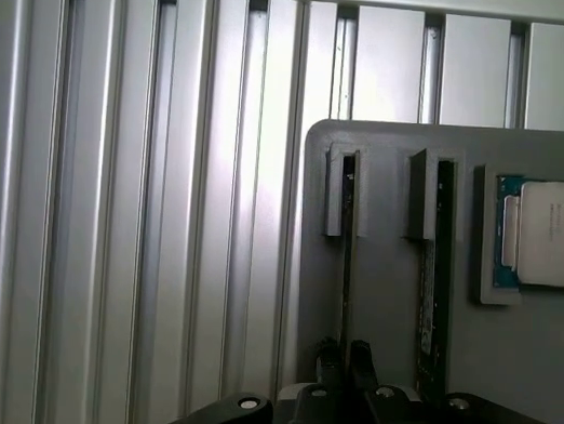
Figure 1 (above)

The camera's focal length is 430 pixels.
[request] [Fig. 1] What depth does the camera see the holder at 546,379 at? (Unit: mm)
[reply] 174 mm.
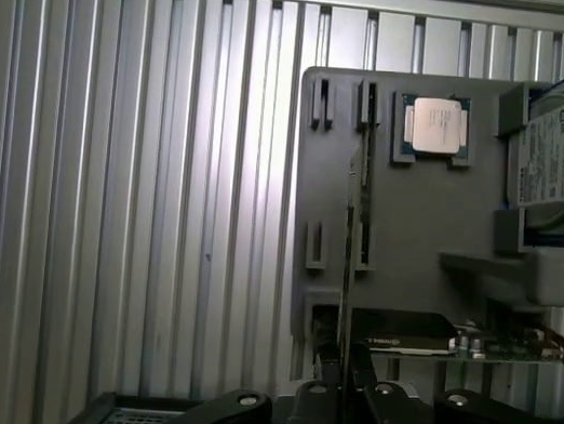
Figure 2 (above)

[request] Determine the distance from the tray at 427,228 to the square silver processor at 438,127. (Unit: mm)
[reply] 79 mm.
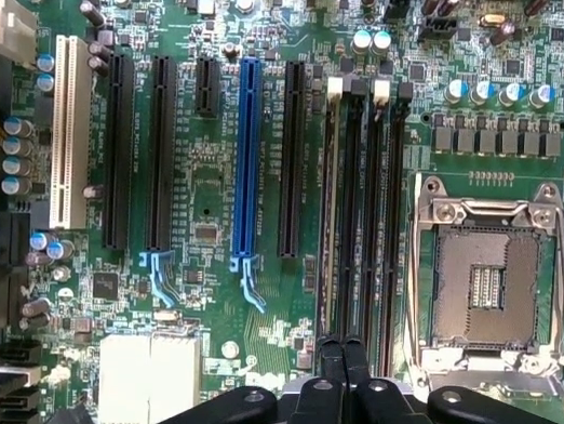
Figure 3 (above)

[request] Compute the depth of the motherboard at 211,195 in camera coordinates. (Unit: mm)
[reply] 205 mm.
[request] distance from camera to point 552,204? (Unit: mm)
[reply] 191 mm.
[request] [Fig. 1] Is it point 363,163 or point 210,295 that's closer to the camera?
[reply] Point 363,163.
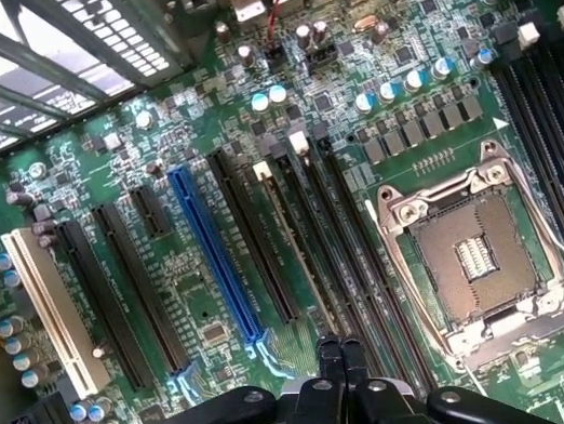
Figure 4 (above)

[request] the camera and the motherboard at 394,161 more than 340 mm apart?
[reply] No.
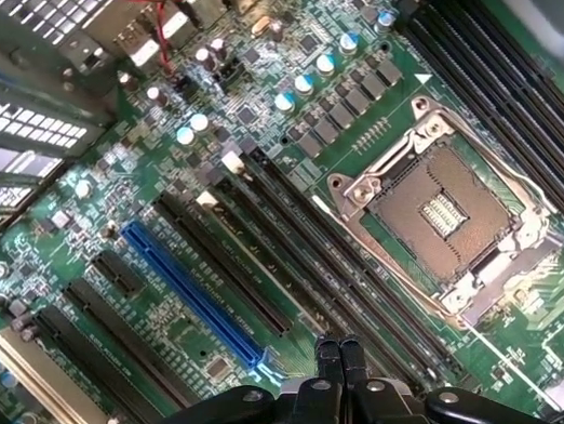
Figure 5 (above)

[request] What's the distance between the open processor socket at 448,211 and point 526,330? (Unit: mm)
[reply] 72 mm.
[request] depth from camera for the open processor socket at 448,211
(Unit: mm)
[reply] 204 mm.
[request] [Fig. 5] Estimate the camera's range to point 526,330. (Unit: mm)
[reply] 203 mm.
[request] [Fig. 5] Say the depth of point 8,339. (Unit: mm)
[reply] 203 mm.
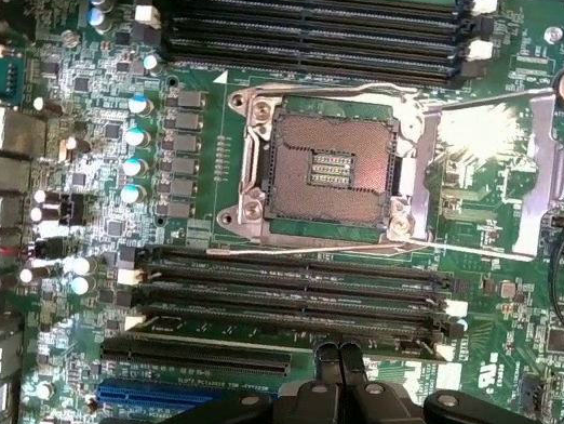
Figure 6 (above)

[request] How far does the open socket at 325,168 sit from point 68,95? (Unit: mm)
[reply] 127 mm.
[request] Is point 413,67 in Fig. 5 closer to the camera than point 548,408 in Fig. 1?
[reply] No.
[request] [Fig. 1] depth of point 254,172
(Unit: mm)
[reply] 190 mm.
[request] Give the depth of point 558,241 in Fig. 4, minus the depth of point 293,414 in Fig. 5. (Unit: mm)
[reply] 112 mm.
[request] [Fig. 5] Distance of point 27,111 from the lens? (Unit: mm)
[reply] 159 mm.
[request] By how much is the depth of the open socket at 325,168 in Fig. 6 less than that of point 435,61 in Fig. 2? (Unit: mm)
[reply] 147 mm.
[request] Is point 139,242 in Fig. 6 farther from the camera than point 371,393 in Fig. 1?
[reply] Yes.
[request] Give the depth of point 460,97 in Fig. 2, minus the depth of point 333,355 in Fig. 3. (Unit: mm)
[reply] 191 mm.
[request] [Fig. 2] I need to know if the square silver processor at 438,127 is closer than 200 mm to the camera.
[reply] No.
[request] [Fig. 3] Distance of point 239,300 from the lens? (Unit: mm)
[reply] 203 mm.
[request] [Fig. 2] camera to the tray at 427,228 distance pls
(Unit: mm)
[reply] 333 mm.
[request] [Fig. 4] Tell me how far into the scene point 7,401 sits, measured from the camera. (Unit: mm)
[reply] 206 mm.
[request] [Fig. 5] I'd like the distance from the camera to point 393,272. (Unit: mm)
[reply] 194 mm.
